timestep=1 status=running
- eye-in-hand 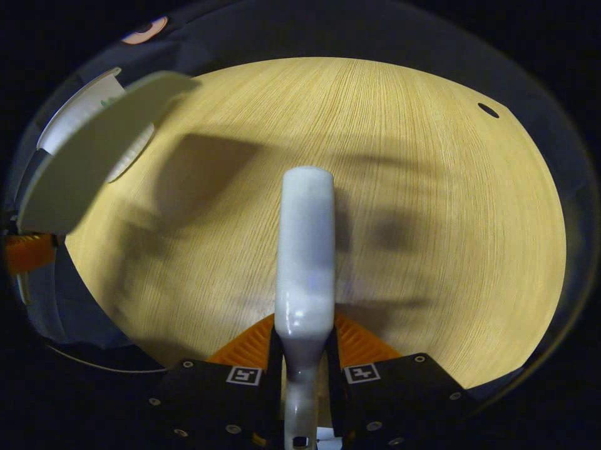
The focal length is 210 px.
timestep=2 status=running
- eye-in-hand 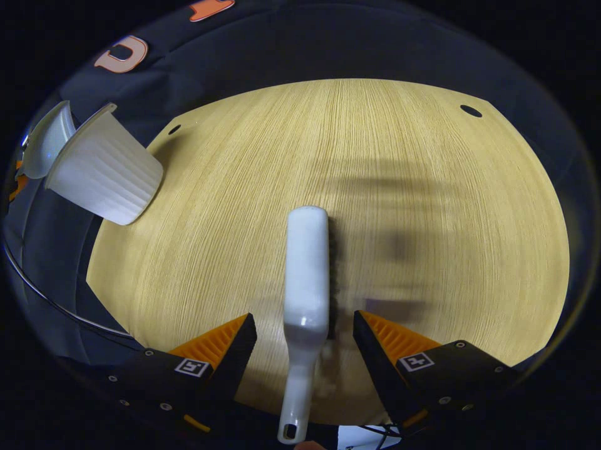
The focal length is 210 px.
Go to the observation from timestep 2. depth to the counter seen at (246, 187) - 25.0 centimeters
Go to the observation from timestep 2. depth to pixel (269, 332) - 16.8 centimeters
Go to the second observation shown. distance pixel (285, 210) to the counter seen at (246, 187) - 7.2 centimeters
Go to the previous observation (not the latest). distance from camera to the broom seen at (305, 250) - 10.8 centimeters
